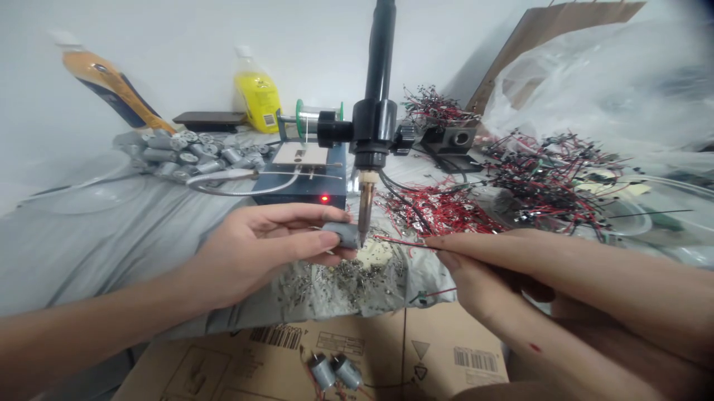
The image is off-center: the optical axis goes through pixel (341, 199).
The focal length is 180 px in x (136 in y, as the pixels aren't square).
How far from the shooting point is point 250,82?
361mm

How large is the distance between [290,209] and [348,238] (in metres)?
0.054

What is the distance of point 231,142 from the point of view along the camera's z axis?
0.398 metres

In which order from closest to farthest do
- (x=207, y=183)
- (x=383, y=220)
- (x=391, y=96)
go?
(x=383, y=220) < (x=207, y=183) < (x=391, y=96)

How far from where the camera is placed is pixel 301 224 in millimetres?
161

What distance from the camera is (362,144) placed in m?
0.105

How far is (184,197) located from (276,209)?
24.8cm

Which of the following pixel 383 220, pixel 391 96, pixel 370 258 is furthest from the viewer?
pixel 391 96

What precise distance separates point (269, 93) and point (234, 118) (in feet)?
0.439

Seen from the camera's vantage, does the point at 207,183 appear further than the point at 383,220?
Yes

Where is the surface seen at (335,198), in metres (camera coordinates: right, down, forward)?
(-0.007, -0.001, 0.208)

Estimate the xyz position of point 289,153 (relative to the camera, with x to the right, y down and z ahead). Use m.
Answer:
(-0.067, -0.078, 0.226)

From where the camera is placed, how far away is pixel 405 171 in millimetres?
352

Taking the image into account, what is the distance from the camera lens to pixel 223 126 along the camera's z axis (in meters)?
0.452

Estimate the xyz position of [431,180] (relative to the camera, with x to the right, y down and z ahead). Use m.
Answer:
(0.169, -0.047, 0.331)

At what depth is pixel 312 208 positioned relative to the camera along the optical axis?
0.456 feet

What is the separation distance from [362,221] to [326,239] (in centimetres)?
3.0

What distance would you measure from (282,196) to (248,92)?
0.354 m

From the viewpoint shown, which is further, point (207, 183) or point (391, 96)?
point (391, 96)

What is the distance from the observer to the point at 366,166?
0.111m

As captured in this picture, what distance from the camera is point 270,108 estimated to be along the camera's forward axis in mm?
407

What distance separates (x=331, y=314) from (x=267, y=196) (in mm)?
177
